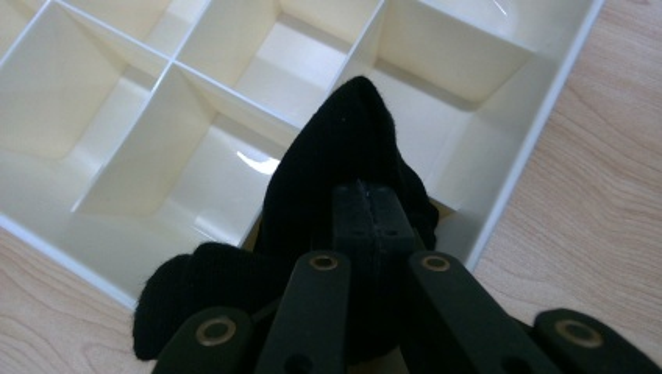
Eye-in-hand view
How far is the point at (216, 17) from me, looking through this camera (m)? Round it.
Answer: 0.13 m
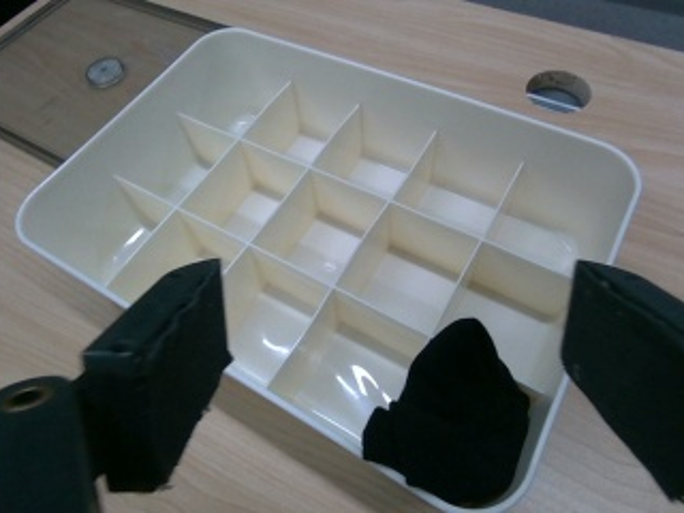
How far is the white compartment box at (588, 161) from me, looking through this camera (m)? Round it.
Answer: 0.25 m
